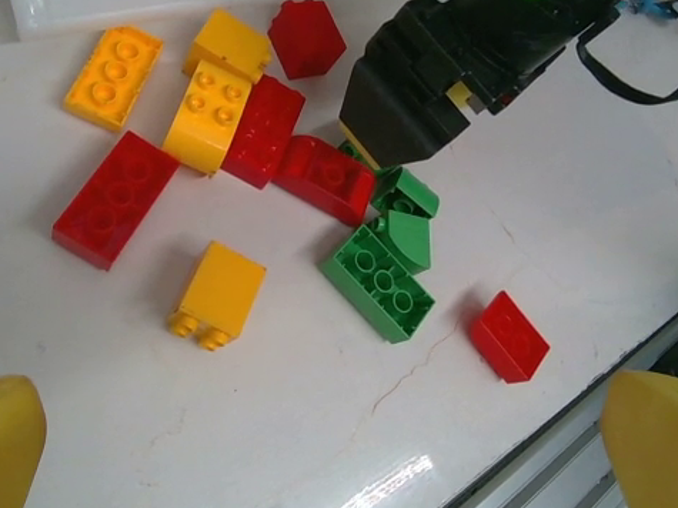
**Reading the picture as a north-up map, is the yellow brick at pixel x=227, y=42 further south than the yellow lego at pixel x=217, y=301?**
no

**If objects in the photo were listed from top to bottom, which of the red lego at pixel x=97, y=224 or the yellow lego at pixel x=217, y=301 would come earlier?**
the red lego

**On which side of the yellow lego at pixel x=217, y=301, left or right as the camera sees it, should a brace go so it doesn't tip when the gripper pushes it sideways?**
left

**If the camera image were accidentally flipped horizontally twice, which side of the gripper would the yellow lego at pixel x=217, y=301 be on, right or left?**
left

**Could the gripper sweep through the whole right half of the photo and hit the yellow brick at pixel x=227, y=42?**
no

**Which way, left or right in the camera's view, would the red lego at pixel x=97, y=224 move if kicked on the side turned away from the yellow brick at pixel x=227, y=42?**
right

